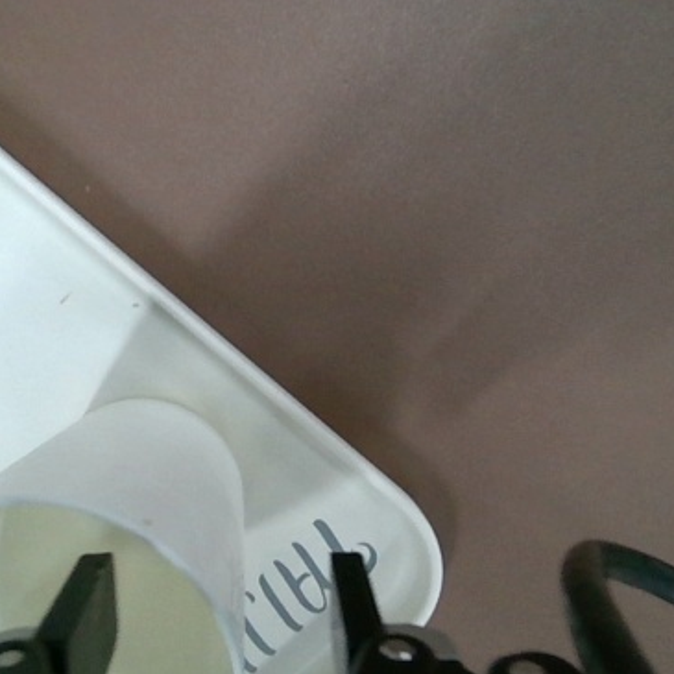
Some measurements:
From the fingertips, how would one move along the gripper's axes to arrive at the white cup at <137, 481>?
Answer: 1.7cm left, 2.6cm up, 0.4cm back
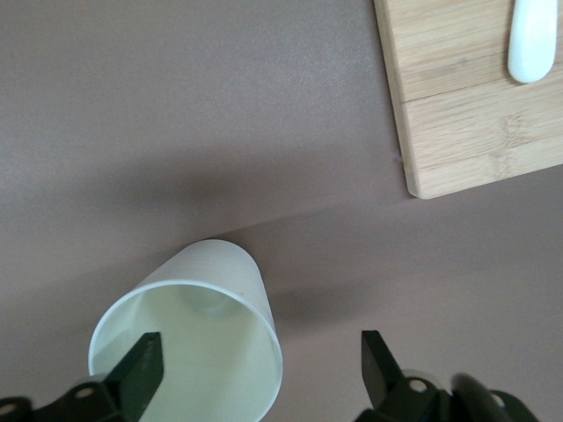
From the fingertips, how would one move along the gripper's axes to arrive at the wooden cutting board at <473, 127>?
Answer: 11.4cm right, 10.3cm up, 3.0cm forward
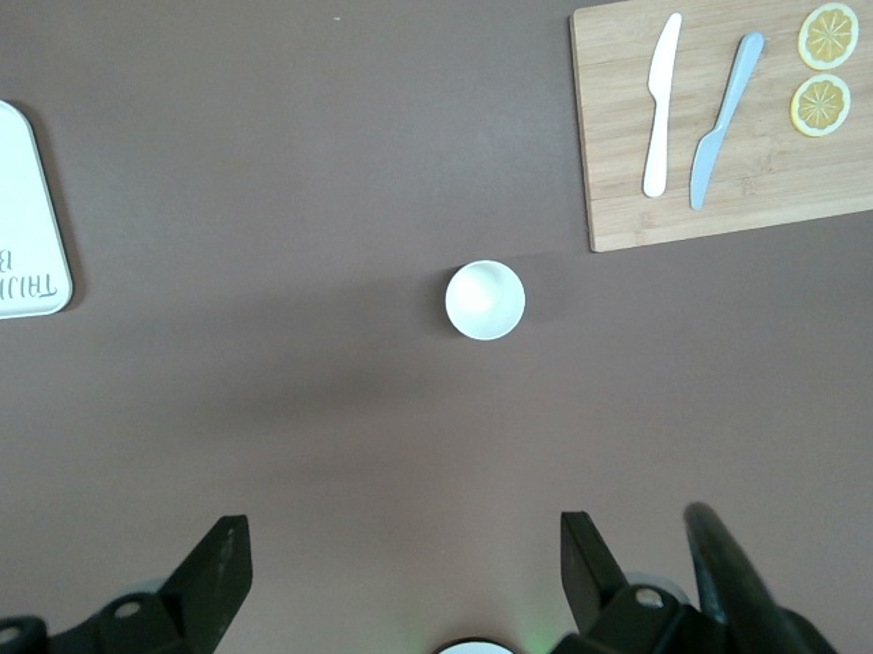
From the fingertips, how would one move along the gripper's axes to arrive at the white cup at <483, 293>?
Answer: 6.2cm right, 5.1cm up, 40.7cm forward
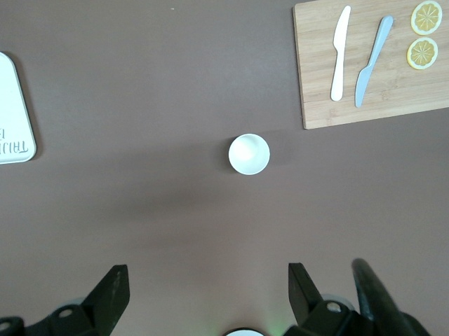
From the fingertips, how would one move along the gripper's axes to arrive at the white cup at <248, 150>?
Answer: 6.1cm right, 5.1cm up, 40.4cm forward
